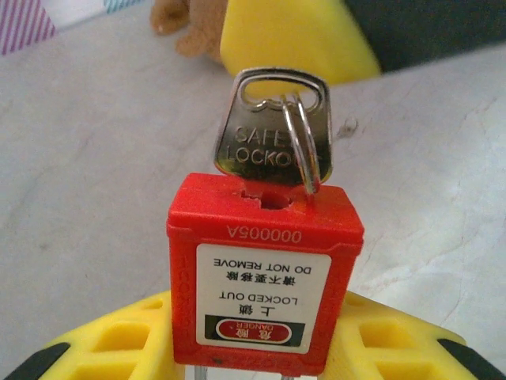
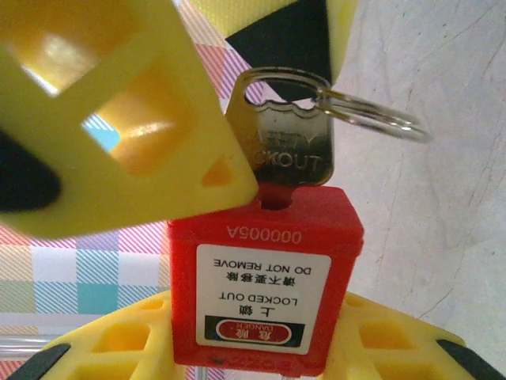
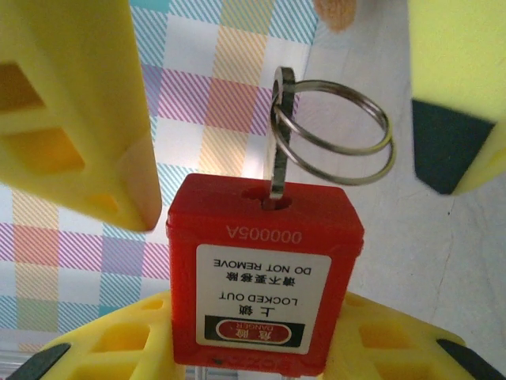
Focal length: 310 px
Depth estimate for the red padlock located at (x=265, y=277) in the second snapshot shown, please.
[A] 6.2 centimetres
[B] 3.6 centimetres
[A]
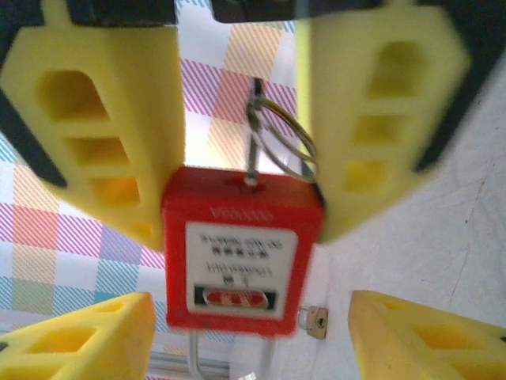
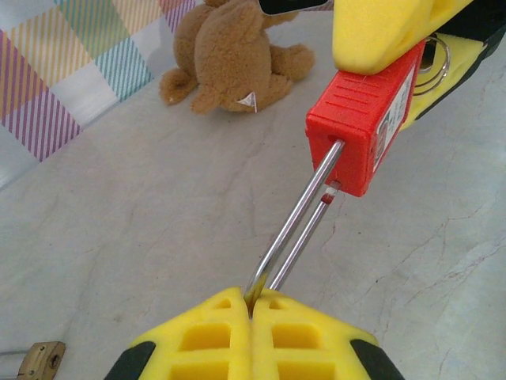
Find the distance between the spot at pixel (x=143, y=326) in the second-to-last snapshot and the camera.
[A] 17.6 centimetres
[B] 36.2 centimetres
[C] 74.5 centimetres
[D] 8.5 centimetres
[D]
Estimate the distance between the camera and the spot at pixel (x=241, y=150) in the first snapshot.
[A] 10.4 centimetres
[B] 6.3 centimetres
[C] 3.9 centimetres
[B]
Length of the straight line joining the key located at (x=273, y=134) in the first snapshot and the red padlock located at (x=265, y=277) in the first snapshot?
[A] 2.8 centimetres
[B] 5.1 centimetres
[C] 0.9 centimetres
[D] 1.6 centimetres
[A]
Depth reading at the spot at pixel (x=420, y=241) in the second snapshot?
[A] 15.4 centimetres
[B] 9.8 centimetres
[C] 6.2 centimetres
[A]
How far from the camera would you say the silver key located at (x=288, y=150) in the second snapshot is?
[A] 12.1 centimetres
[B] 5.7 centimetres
[B]
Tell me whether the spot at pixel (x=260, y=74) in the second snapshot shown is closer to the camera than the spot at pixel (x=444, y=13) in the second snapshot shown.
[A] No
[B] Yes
[B]
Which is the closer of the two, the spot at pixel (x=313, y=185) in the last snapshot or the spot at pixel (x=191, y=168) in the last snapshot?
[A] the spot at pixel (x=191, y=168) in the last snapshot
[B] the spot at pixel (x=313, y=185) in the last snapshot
[B]
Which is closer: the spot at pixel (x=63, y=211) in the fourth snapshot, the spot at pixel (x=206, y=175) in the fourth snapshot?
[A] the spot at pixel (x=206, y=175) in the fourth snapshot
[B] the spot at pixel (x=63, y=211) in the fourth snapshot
[A]
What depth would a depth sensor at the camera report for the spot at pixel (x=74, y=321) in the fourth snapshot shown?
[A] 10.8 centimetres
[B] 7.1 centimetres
[B]
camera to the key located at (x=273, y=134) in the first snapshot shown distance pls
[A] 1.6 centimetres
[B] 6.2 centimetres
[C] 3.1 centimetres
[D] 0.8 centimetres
[B]
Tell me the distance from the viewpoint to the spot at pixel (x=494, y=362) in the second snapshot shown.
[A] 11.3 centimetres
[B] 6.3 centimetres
[A]
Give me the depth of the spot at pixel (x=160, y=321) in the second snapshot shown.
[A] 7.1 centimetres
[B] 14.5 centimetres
[A]
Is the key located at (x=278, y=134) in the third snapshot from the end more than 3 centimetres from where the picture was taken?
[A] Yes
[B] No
[A]
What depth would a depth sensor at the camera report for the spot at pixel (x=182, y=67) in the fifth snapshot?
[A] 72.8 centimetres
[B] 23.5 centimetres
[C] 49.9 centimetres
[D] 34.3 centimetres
[C]
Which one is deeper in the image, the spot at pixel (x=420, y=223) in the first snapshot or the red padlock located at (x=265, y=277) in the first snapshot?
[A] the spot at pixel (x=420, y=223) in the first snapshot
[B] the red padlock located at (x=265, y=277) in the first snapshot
[A]
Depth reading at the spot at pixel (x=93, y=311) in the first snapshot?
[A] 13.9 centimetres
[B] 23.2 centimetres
[B]
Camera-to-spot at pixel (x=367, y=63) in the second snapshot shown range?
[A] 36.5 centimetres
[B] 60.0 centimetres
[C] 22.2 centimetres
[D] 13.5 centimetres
[C]
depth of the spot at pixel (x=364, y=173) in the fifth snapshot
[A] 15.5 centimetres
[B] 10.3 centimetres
[B]
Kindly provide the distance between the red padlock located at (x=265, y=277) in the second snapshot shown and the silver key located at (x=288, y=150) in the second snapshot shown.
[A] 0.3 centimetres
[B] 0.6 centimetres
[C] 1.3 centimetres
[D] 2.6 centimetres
[D]
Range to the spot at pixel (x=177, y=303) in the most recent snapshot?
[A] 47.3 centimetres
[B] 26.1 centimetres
[B]
